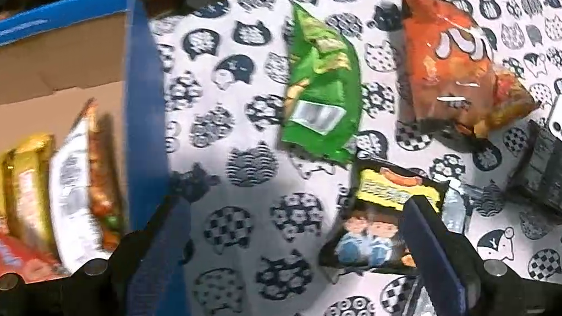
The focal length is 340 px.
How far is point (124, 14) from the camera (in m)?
0.228
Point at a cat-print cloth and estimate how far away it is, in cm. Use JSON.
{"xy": [253, 299], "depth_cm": 20.8}
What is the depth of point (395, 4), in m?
0.361
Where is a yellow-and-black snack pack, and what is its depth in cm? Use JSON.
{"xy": [385, 216], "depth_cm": 22.0}
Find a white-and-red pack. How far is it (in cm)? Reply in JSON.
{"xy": [82, 189], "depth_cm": 18.9}
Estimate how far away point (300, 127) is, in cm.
22.8
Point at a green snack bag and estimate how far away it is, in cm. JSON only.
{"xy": [324, 79], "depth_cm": 25.3}
